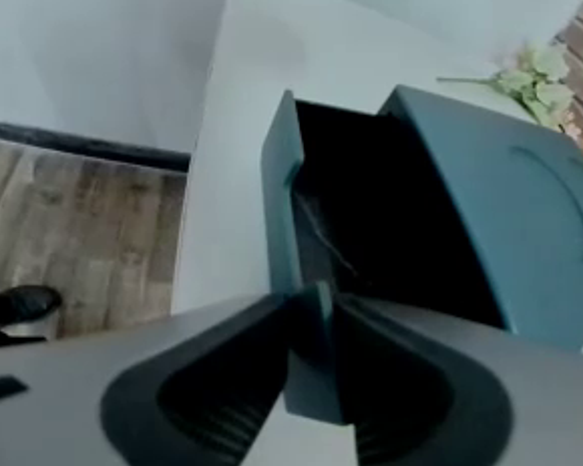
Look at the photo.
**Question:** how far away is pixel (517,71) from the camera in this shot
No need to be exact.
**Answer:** 36 centimeters

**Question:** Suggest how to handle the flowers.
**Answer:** Lift gently by the stem.

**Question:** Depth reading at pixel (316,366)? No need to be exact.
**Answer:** 11 centimeters

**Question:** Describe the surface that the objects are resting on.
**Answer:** They are resting on a smooth white surface, like a tabletop.

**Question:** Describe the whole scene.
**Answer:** A gripper with two dark fingers reaches toward a blue-green box with an open drawer-like section and a dark interior. The box sits on a white surface with pale flowers near its far side. Wood-look flooring and a dark shoe are visible on the left.

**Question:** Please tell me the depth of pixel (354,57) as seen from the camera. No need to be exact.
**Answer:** 27 centimeters

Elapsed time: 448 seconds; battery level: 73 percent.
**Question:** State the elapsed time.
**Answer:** The elapsed time is 448 seconds.

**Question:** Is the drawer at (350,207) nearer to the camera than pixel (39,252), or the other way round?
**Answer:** the drawer at (350,207)

